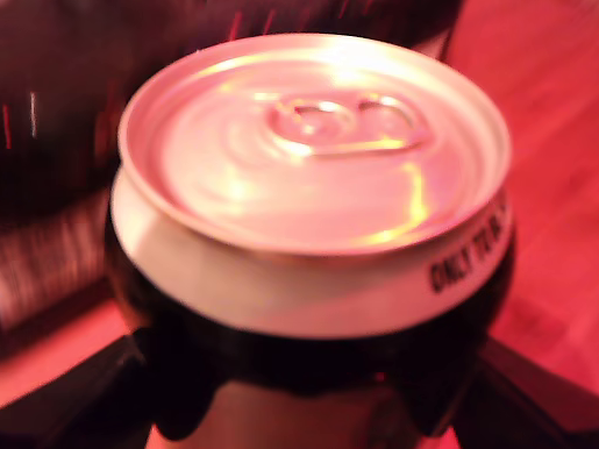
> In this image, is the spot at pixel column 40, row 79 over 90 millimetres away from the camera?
Yes.
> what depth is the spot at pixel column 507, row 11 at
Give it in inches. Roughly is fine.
24 inches.
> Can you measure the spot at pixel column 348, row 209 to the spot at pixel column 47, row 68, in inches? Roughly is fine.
8 inches.
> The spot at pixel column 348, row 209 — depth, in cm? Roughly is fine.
6 centimetres.
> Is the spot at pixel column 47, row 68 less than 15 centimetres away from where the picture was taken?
No.
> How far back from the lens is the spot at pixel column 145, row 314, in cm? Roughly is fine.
7 centimetres.
